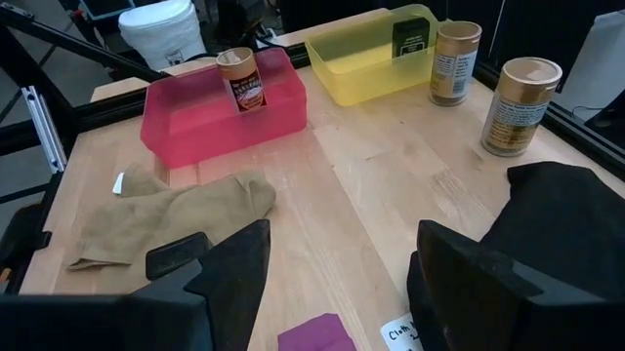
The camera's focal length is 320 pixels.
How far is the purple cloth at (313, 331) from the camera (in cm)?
28.9
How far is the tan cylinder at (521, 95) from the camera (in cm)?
37.3
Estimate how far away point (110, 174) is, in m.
0.511
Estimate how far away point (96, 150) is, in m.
0.564
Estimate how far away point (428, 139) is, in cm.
46.3
